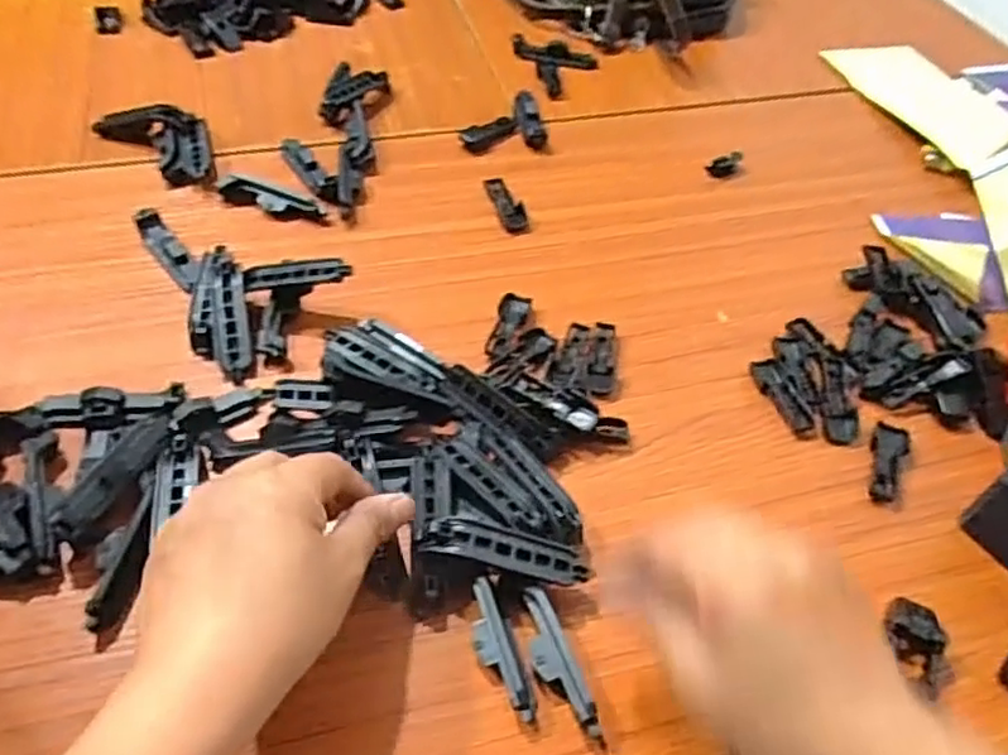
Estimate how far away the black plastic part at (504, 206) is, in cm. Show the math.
Opposite edges: (495, 178), (522, 234)
Physical size ≈ 4.2 cm
Size in the image = √((522 − 495)² + (234 − 178)²) = 62 px
Focal length ≈ 780 px
Distance = focal length × physical size ÷ size in the image = 780 × 4.2 ÷ 62 = 52.8 cm
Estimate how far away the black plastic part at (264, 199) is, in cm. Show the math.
Opposite edges: (217, 182), (328, 219)
Physical size ≈ 7.7 cm
Size in the image = √((328 − 217)² + (219 − 182)²) = 117 px
Distance = focal length × physical size ÷ size in the image = 780 × 7.7 ÷ 117 = 51.3 cm
